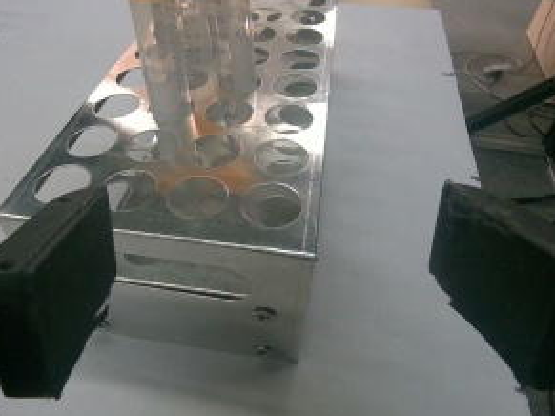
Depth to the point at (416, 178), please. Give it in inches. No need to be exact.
Roughly 10 in.
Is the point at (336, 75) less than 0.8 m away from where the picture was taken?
Yep
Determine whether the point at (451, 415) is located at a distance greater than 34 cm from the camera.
Nope
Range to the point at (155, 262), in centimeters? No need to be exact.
About 14 cm.
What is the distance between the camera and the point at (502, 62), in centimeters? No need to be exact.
Somewhere near 178 cm.
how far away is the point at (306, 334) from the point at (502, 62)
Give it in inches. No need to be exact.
About 77 in apart.
